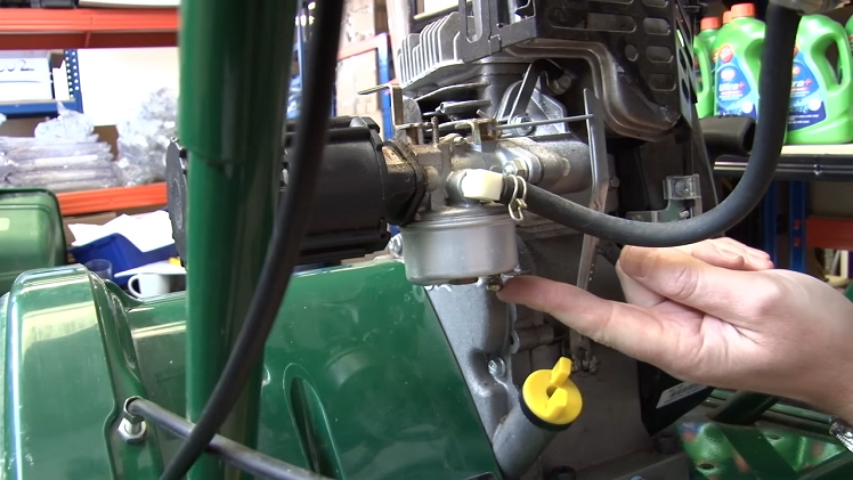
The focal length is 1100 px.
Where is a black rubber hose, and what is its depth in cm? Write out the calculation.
Pixel: (740, 193)
Edge pixels: (601, 238), (790, 79)
Span in the image = sqrt((790 - 601)^2 + (238 - 79)^2) = 247 px
Actual span: about 9.6 cm
Distance = focal length * actual span / span in the image = 1100 * 9.6 / 247 = 42.8 cm
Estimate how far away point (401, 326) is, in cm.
53.0
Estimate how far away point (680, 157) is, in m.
0.528
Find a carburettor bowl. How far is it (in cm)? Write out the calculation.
Pixel: (460, 247)
Edge pixels: (404, 255), (514, 238)
Span in the image = sqrt((514 - 404)^2 + (255 - 238)^2) = 111 px
Actual span: about 4.8 cm
Distance = focal length * actual span / span in the image = 1100 * 4.8 / 111 = 47.6 cm
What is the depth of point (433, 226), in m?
0.474
